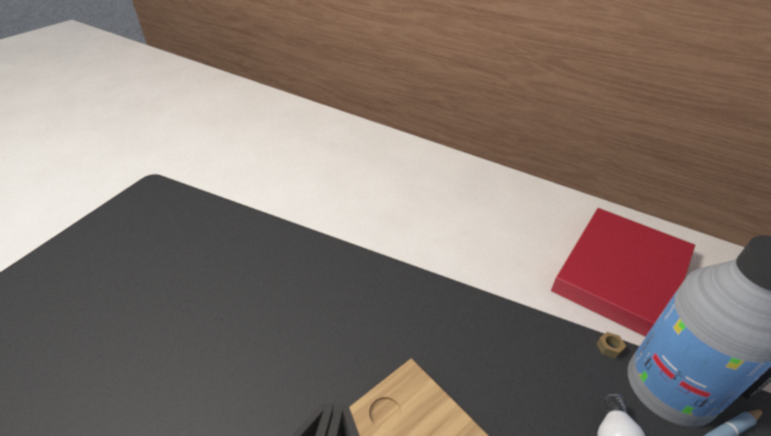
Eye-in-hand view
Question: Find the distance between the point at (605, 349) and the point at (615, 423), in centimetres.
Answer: 7.0

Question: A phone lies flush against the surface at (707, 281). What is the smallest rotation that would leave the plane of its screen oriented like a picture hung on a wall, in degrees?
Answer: 32

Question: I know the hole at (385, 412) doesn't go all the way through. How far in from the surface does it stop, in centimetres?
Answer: 0.3

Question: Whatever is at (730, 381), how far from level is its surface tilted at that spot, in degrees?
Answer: 90

